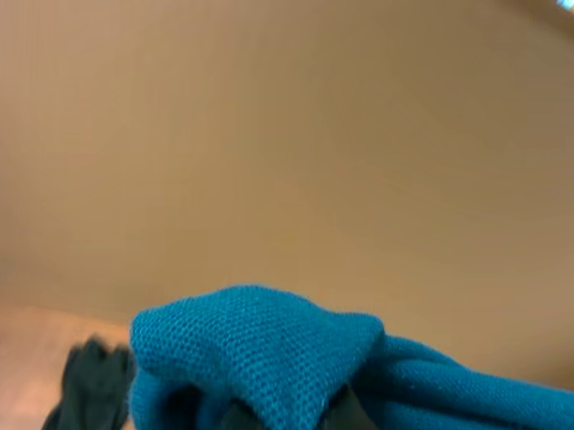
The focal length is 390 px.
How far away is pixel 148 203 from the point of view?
632mm

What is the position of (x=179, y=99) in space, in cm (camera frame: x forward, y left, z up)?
(53.6, 14.6, 15.8)

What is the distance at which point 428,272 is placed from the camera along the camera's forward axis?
2.287ft

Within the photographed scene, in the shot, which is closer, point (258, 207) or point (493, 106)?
point (493, 106)

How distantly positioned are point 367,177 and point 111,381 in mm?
553

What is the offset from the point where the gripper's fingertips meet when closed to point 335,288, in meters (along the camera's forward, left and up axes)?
(0.629, -0.089, -0.104)

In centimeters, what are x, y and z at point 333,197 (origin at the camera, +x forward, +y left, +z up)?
(61.4, -7.3, 2.7)

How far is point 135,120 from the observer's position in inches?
21.85

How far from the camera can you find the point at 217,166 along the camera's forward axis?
0.59 m

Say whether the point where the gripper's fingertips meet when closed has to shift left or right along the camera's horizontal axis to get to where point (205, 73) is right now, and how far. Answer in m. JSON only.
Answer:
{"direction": "left", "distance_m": 0.110}

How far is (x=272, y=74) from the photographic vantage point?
1.684 ft

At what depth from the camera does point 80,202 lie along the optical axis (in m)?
0.64

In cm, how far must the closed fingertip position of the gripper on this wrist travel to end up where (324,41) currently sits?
47.0

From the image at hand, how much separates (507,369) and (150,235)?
32.14 inches

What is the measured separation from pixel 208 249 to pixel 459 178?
1.404 ft

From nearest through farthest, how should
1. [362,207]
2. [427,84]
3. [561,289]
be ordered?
[427,84] → [362,207] → [561,289]

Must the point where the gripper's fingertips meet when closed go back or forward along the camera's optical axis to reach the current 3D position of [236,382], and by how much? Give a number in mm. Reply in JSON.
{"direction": "back", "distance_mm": 24}

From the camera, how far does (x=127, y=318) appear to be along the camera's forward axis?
0.79m

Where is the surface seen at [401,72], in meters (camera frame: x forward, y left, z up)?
(0.505, -0.150, 0.188)

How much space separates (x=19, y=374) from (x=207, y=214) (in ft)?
1.39

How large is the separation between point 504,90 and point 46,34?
0.60 metres

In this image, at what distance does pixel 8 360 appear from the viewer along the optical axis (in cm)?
67.9

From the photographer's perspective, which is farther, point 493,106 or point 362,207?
point 362,207

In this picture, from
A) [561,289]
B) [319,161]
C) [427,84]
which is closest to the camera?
[427,84]

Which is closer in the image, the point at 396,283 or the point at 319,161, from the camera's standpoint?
the point at 319,161

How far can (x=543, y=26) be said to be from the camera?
1.536 feet

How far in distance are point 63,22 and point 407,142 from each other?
478mm
